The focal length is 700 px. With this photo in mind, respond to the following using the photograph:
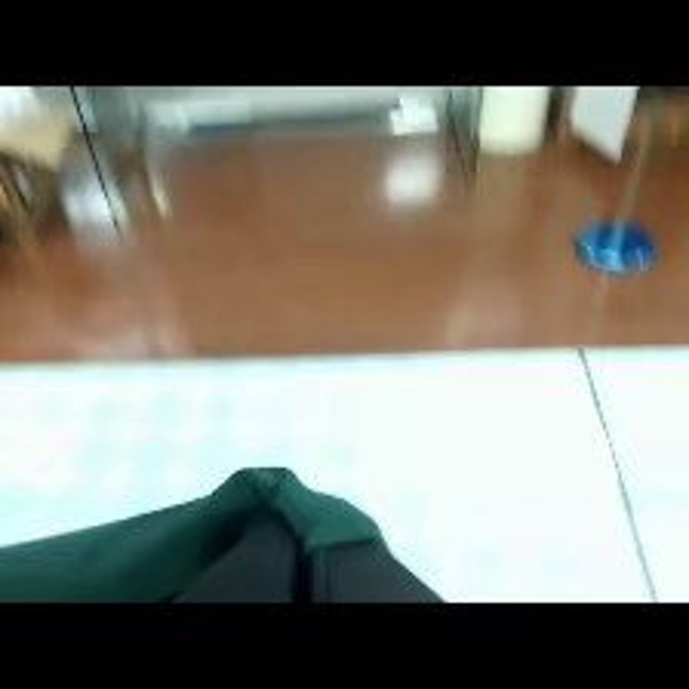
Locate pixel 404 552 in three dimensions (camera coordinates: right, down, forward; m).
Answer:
(0.114, 0.182, 0.760)

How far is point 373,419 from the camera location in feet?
2.922

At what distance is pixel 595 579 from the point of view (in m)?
0.722

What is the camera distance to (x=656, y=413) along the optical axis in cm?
86.0

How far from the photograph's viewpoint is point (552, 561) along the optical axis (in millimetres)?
739

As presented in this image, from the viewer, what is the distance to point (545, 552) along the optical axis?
0.746m

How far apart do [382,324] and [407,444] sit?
0.240 m

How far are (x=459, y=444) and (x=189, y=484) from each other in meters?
0.330

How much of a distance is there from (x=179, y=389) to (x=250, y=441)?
138mm

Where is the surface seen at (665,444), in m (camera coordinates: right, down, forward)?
(0.429, 0.071, 0.827)

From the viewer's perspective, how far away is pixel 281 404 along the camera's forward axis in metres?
0.919

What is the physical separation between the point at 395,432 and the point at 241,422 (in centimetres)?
19.6

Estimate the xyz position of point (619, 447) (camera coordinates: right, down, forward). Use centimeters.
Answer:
(37.7, 7.5, 83.0)

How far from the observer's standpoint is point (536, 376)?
0.917 m

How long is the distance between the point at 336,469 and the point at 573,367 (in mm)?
347

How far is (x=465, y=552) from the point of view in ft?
2.471

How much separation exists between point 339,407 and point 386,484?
5.21 inches

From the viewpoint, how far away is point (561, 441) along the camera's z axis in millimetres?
845
